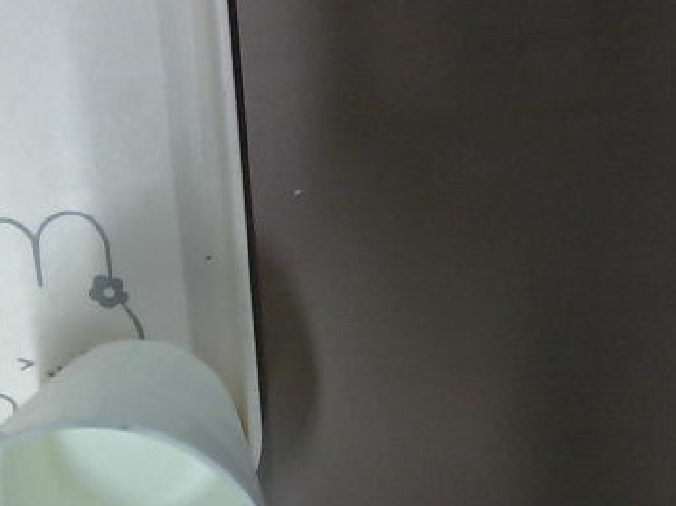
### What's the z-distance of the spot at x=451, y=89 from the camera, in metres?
Roughly 0.226 m.

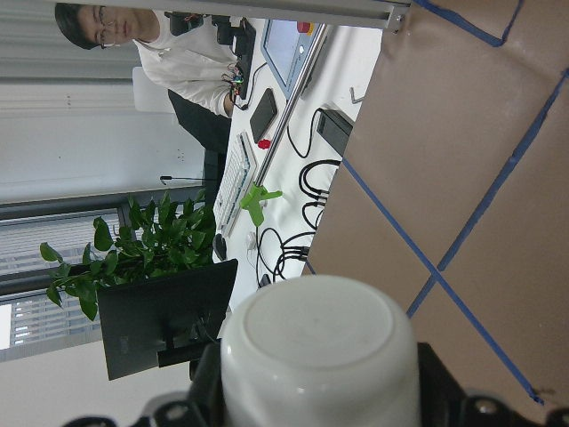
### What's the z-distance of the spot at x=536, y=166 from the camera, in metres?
Roughly 0.368 m.

